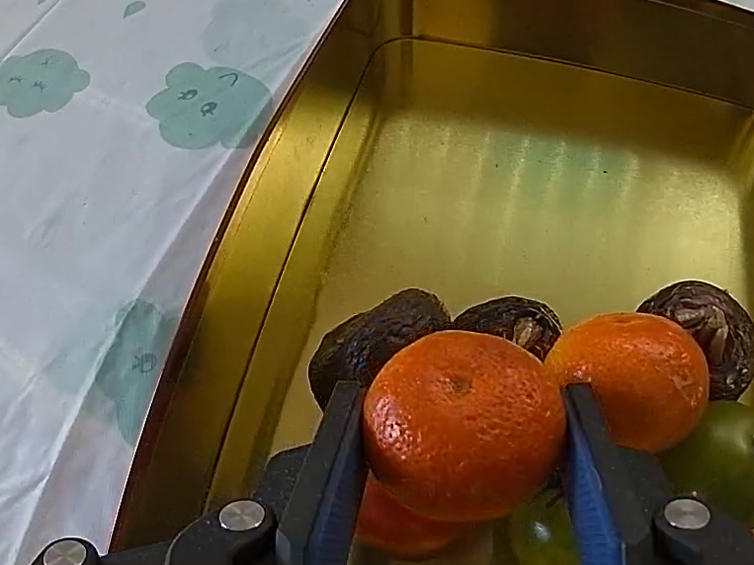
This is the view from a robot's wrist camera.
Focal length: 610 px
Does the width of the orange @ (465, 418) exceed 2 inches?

nope

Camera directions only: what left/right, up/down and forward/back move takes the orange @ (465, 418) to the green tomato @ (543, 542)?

right: 0.7 inches, then down: 1.6 inches, then forward: 1.2 inches

